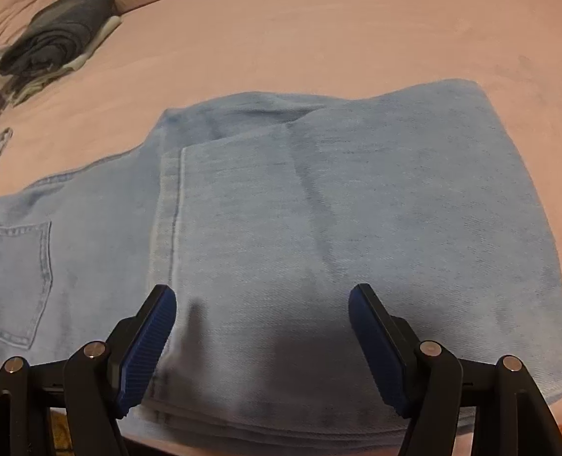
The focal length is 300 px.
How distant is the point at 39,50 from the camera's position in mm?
334

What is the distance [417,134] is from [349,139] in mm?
41

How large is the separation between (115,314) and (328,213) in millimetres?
129

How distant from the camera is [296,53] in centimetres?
23.6

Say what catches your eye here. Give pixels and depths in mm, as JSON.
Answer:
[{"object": "back pocket", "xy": [16, 276], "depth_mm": 166}, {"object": "pink bed", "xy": [365, 19], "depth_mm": 249}]

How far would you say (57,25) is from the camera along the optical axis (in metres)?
0.328

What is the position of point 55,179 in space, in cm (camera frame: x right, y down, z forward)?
(-19.1, -3.9, 20.6)

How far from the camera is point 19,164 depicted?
0.279m

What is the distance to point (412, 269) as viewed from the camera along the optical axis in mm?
133

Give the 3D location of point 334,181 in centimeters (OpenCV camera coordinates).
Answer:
(2.8, -2.4, 15.7)

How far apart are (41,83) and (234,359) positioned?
0.610m

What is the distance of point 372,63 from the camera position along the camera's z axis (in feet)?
0.688

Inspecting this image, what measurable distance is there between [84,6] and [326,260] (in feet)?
2.004

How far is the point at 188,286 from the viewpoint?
0.148 metres

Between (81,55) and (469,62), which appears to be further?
(81,55)

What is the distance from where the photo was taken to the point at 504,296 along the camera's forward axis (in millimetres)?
115

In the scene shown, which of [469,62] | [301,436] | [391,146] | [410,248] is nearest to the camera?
[301,436]

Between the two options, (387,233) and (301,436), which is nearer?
(301,436)
